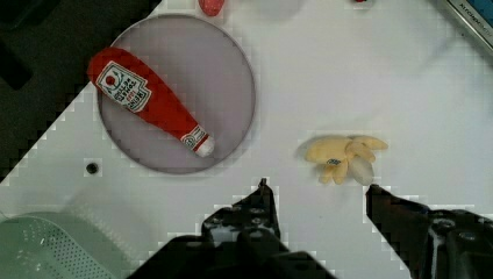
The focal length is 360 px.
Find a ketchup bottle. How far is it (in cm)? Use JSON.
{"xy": [148, 101], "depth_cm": 50.3}
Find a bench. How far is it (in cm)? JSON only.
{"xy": [419, 105], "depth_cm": 59.7}
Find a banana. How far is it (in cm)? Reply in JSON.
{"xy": [344, 157], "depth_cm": 56.4}
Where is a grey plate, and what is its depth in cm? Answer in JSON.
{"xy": [233, 70], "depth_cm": 57.2}
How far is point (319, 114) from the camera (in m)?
0.59
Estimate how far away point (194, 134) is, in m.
0.52
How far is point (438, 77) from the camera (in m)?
0.60
